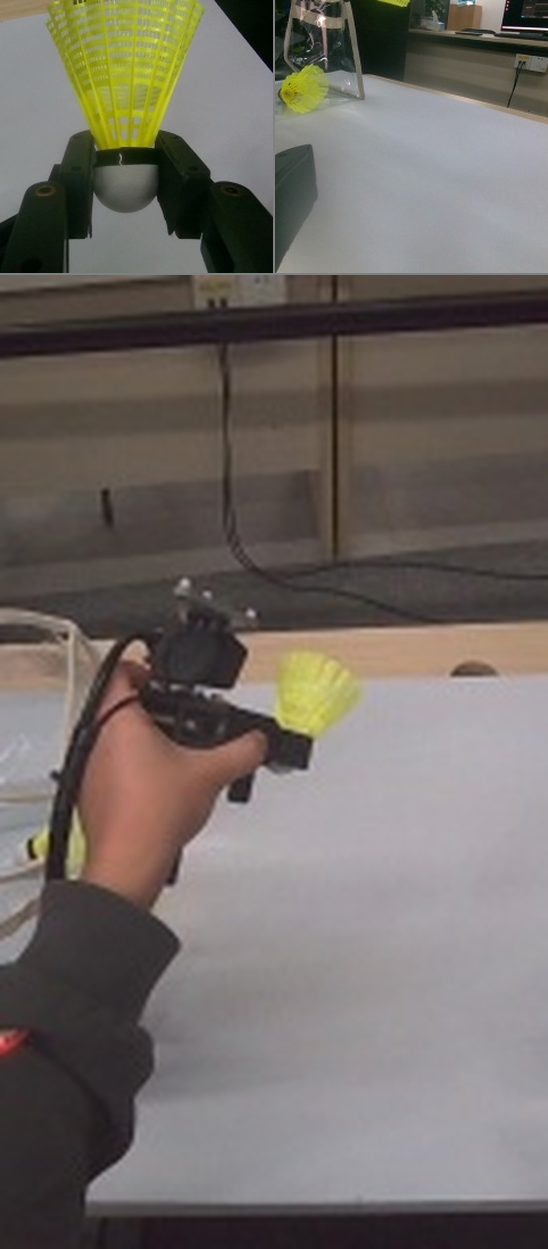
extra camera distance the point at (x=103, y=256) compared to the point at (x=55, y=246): 20.3 centimetres
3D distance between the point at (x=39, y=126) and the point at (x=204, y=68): 28.3 centimetres
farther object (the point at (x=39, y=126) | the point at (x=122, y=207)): the point at (x=39, y=126)
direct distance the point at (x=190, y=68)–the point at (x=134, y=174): 35.3 centimetres
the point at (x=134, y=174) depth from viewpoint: 8.8 centimetres
